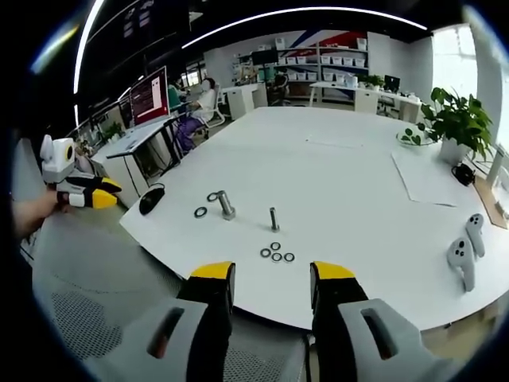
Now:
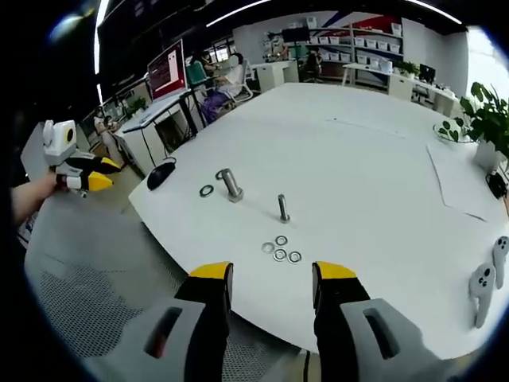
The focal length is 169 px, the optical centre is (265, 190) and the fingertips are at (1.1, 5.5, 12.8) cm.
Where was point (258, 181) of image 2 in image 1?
[249, 199]
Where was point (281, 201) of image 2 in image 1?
[272, 213]
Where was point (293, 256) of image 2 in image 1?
[287, 257]
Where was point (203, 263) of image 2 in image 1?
[205, 263]
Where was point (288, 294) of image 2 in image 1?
[288, 287]
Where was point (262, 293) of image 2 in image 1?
[266, 289]
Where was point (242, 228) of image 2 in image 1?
[239, 240]
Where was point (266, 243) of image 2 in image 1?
[263, 249]
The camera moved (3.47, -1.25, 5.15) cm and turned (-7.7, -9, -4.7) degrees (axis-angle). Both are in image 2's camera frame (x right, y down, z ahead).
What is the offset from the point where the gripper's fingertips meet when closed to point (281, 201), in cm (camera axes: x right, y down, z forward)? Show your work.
In image 1: (272, 213)
Lens distortion: small
Without the rotation = (272, 213) rotated by (7.7, 9, 4.7) degrees = (298, 192)
Parallax in x = 298 − 281 = 17 px
Pixels from centre = 298 − 265 = 33 px
Depth = (focal length × move right − pixels from centre × move ahead) / parallax = (169 × 3.47 − 33 × 5.15) / 17 = (586.43 − 169.95) / 17 = 416.48 / 17 = 24.5 cm
Right of the camera = (x − centre x) × depth / focal length = (281 − 265) × 24.5 / 169 = 2.3 cm
Down from the camera = (y − centre y) × depth / focal length = (201 − 190) × 24.5 / 169 = 1.6 cm
Offset = (right, down, depth) − fingertips = (2.3, 1.6, 24.5) − (1.1, 5.5, 12.8) = (1.2, -3.9, 11.7) cm
Between the fingers? no
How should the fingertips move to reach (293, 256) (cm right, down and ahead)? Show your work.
In image 1: (287, 257)
Lens distortion: small
Without the rotation = (287, 257) rotated by (7.7, 9, 4.7) degrees = (309, 236)
Parallax in y = 236 − 256 = -20 px
Pixels from centre = 236 − 190 = 46 px
Depth = (focal length × move down − pixels from centre × move ahead) / parallax = (169 × (-1.25) − 46 × 5.15) / (-20) = (-211.25 − 236.9) / (-20) = -448.15 / (-20) = 22.4 cm
Right of the camera ≈ 3.9 cm
Down from the camera ≈ 9.4 cm
Offset = (right, down, depth) − fingertips = (3.9, 9.4, 22.4) − (1.1, 5.5, 12.8) = (2.8, 3.9, 9.6) cm
Between the fingers? no
